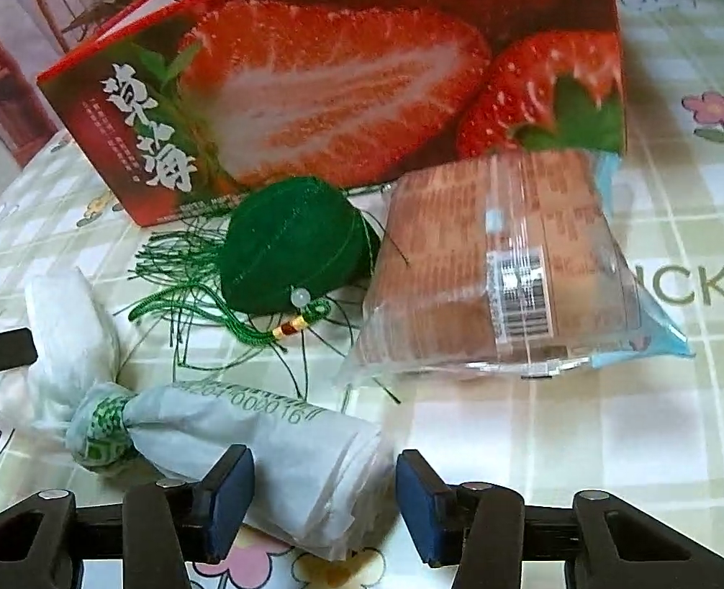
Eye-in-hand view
Pixel <220, 155> appears at a camera distance of 296 mm.
From the lens, pixel <416, 127> is about 261 mm away.
Depth comparison of pixel <527, 207> and pixel <614, 577>: the farther is pixel <527, 207>.
From the viewpoint of this photo, pixel <719, 93> is 264 mm away.
The real-world distance between pixel <719, 93> and pixel <220, 155> is approximately 308 mm.
The vector from pixel <718, 235> to pixel <550, 198> has a length of 95 mm.
Seen from the camera, pixel <718, 235> lies at a depth of 198 mm.
